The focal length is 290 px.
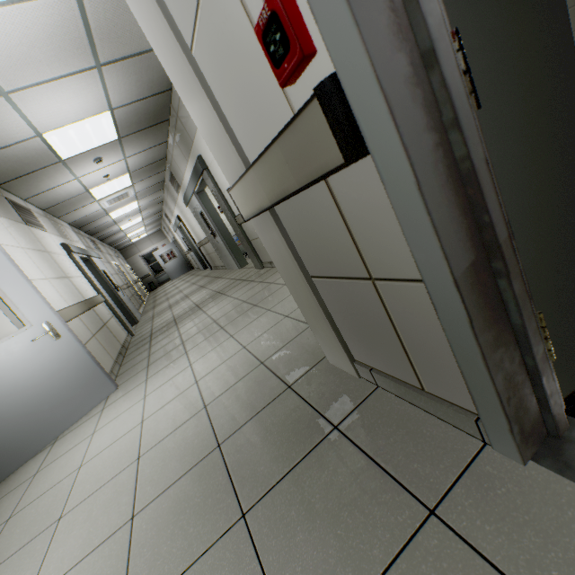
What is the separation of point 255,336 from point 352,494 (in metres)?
1.86

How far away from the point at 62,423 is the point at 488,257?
3.91 meters

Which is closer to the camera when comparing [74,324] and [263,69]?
[263,69]

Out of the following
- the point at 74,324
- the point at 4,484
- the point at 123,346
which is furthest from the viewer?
the point at 123,346

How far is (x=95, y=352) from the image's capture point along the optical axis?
12.9ft

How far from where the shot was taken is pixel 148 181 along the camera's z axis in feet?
27.6

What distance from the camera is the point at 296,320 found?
262 centimetres

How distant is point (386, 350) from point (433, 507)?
0.50 m

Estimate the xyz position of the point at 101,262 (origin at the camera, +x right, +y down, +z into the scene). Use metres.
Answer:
(-5.58, -0.74, 8.65)

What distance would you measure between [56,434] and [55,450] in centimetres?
25

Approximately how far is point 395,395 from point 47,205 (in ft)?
25.6

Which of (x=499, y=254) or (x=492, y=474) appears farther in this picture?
(x=492, y=474)

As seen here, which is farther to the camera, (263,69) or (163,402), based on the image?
(163,402)

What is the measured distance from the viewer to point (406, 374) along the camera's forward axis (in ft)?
3.72

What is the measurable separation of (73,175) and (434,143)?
6925mm

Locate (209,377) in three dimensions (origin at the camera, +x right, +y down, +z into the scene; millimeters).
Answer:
(-660, 767, 2443)

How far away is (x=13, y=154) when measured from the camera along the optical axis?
157 inches

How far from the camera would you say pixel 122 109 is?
172 inches

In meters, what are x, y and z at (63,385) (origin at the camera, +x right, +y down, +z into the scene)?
(-2.36, 1.04, 3.03)

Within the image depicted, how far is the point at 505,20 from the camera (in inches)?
26.3

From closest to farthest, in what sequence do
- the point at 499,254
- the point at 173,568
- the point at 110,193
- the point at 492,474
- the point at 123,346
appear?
the point at 499,254 < the point at 492,474 < the point at 173,568 < the point at 123,346 < the point at 110,193

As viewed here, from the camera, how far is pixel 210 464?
149cm

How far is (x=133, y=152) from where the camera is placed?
5977 millimetres
